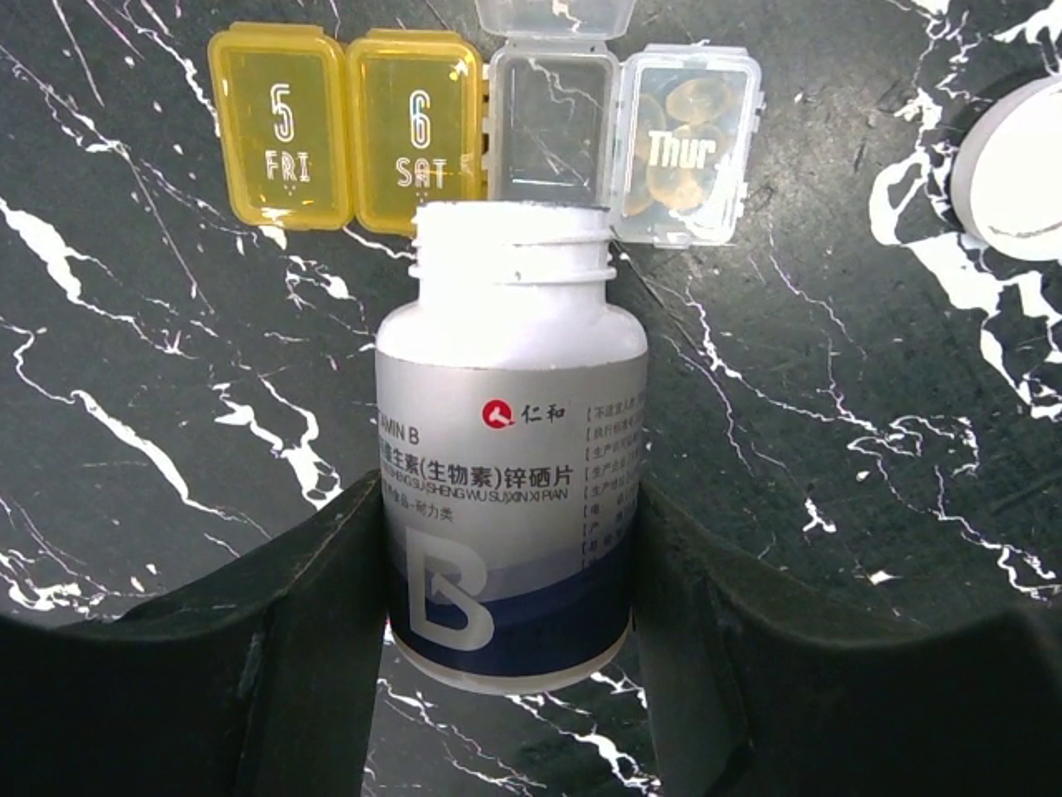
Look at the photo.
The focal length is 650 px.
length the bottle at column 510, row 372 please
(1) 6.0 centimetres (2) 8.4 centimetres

(2)

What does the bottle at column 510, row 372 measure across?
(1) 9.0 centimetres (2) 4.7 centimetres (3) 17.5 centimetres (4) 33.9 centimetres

(2)

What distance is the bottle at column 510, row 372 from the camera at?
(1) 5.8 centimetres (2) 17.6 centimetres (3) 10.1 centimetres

(3)

